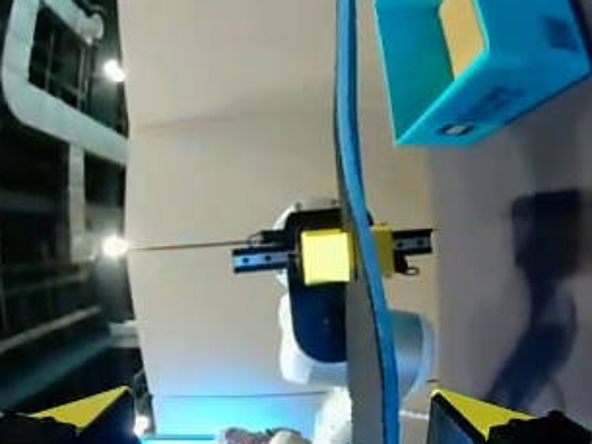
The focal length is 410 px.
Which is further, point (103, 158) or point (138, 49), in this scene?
point (103, 158)

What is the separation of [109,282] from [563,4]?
6551 mm

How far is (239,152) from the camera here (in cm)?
192.1

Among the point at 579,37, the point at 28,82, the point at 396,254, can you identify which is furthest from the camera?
the point at 28,82

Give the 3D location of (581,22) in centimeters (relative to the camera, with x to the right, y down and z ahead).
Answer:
(31.9, -22.9, 33.4)

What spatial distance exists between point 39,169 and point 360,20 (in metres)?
5.070

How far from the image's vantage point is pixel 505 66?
0.357 m

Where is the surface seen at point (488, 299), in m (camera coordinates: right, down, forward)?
(0.337, 0.131, 0.650)

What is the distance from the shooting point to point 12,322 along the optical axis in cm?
431.1

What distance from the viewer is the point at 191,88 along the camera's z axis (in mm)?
1905

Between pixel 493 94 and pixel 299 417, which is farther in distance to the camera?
pixel 299 417

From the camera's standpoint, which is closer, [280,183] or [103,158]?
[280,183]

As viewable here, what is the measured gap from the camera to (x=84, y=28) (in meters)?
5.032

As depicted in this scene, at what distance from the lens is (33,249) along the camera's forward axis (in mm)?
4789

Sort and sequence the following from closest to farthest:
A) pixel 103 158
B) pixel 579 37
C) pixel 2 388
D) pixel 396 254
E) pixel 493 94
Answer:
pixel 396 254
pixel 579 37
pixel 493 94
pixel 2 388
pixel 103 158

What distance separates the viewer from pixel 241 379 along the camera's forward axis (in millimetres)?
1949

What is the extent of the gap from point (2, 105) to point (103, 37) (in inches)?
80.71

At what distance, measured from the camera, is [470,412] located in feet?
0.292

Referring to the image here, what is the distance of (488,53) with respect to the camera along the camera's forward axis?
1.103 ft

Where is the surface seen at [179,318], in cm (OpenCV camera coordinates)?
(-57.4, 47.5, 191.7)

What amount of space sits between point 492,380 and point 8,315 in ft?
18.086

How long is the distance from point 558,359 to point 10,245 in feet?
18.452

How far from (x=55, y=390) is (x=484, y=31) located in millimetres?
6139
